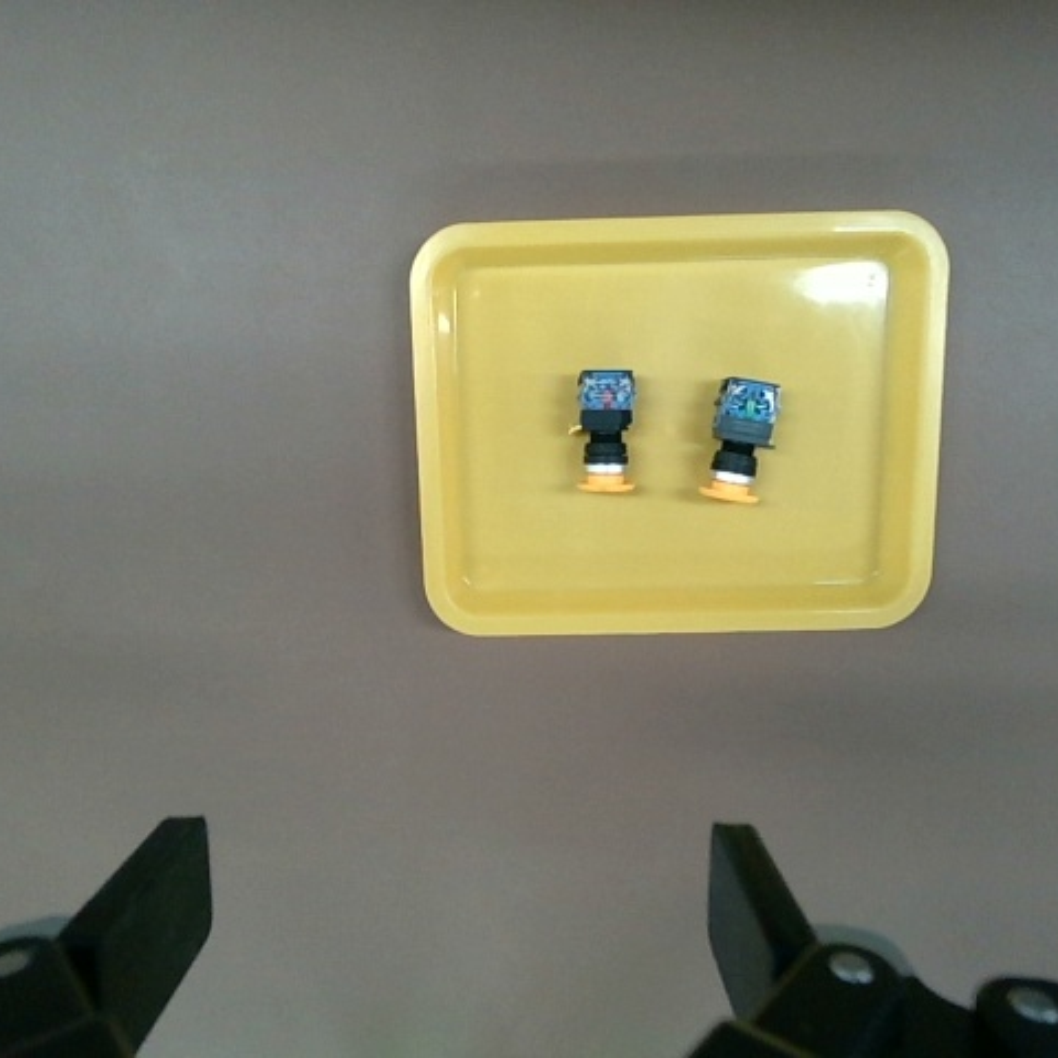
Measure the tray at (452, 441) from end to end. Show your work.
True size ≈ 33.1 cm
Edges: (417, 429), (939, 418)
Size in the image = √((939 − 417)² + (429 − 418)²) = 522 px
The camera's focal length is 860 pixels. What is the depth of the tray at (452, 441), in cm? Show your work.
Depth = focal length × true size / size in the image = 860 × 33.1 / 522 = 54.5 cm
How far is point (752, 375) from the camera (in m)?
0.56
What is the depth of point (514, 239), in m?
0.52
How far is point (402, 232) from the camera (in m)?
0.55
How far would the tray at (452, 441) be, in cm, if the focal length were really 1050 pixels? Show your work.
Depth = focal length × true size / size in the image = 1050 × 33.1 / 522 = 66.6 cm
